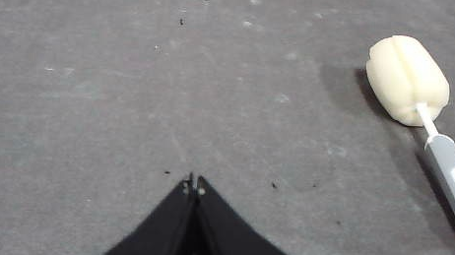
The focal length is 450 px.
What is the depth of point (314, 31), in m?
0.509
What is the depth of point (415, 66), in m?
0.370
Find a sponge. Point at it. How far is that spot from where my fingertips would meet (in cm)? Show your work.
Where the fingertips would meet: pixel (193, 191), depth ≈ 13.3 cm
Sponge: pixel (406, 78), depth ≈ 36.4 cm
Ahead = object depth − fingertip depth = 36.4 − 13.3 = 23.1 cm
Right of the fingertips ≈ 17.2 cm
Down from the fingertips ≈ -4.6 cm
Total distance = √(ahead² + right² + down²) = √(23.1² + 17.2² + (-4.6)²) = 29.2 cm
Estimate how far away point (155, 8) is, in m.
0.524
